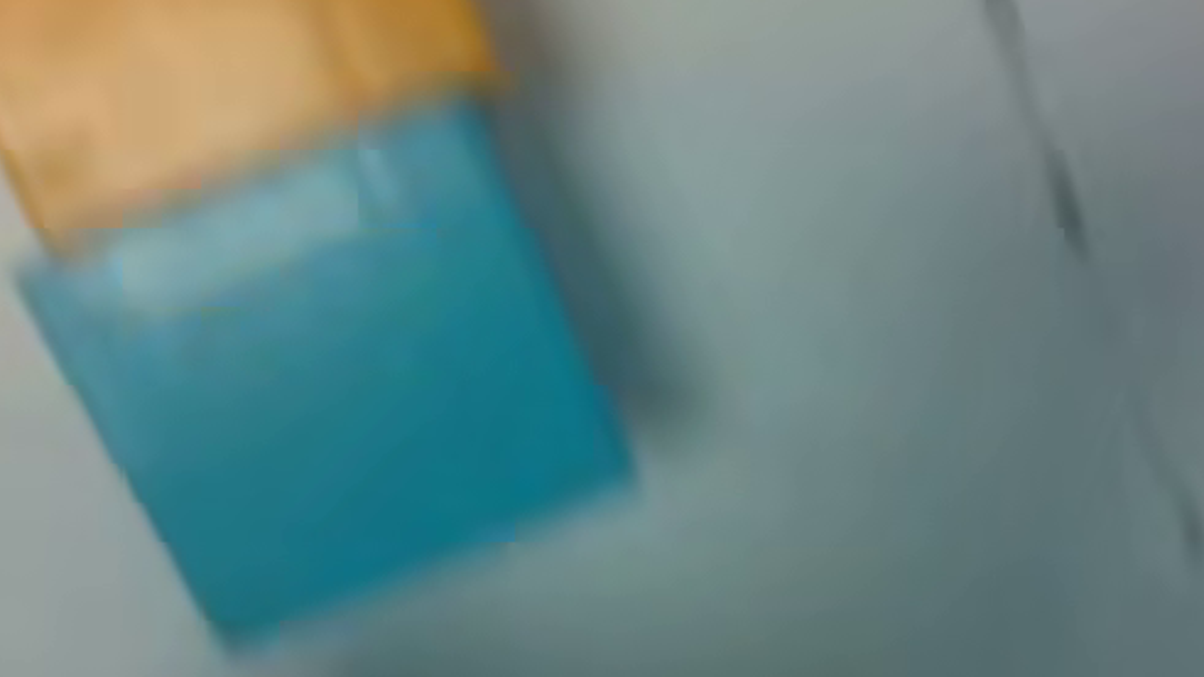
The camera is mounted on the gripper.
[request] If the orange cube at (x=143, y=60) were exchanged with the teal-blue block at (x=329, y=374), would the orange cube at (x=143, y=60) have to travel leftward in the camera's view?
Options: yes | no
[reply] no
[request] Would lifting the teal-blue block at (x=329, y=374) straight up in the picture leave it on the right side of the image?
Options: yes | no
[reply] no
